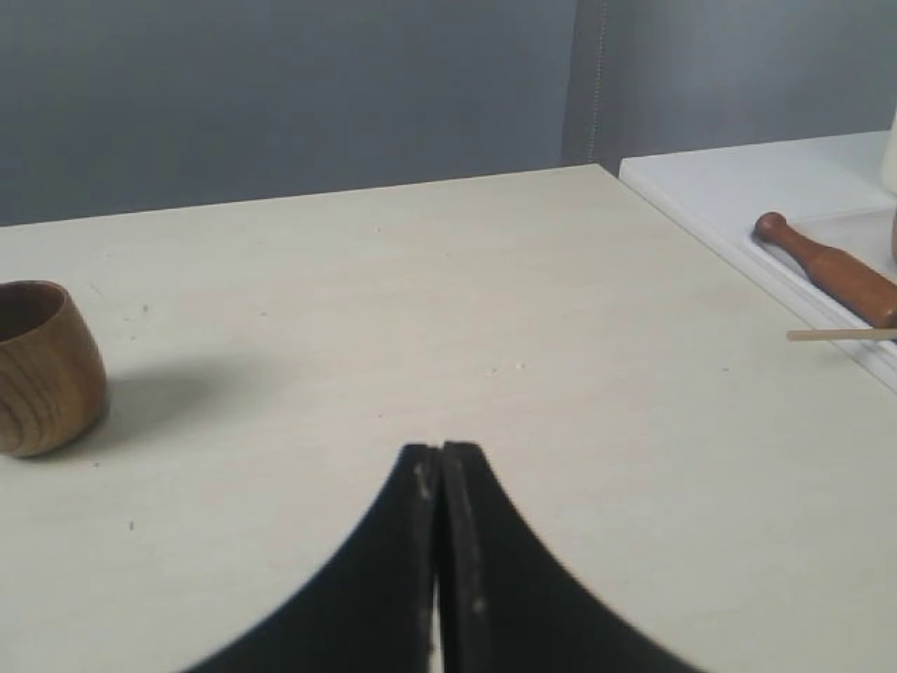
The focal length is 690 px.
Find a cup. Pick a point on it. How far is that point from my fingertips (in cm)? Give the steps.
Where the fingertips would meet: at (443, 492), depth: about 12.0 cm
Cup: at (51, 363), depth: about 34.6 cm
Ahead = object depth - fingertip depth = 34.6 - 12.0 = 22.6 cm
Right of the fingertips: about -19.6 cm
Down from the fingertips: about -0.4 cm
Total distance = sqrt(ahead^2 + right^2 + down^2) = sqrt(22.6^2 + (-19.6)^2 + (-0.4)^2) = 29.9 cm
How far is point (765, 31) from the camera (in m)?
1.044
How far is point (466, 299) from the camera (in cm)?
50.2
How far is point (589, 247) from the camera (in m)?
0.568
